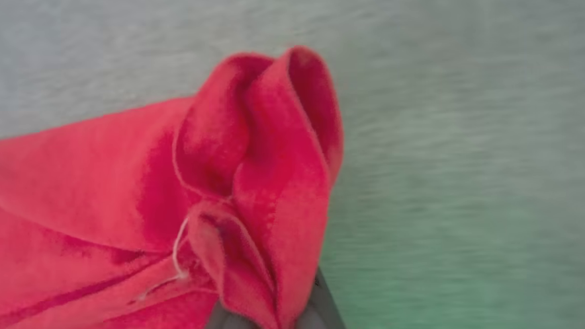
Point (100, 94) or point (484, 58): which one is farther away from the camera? Of the pair point (100, 94) and point (484, 58), the one farther out is point (100, 94).
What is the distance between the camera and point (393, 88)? The camera is separated from point (393, 88) by 0.113m.
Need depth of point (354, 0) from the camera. The z-distance from the camera to point (354, 0) is 0.121m.
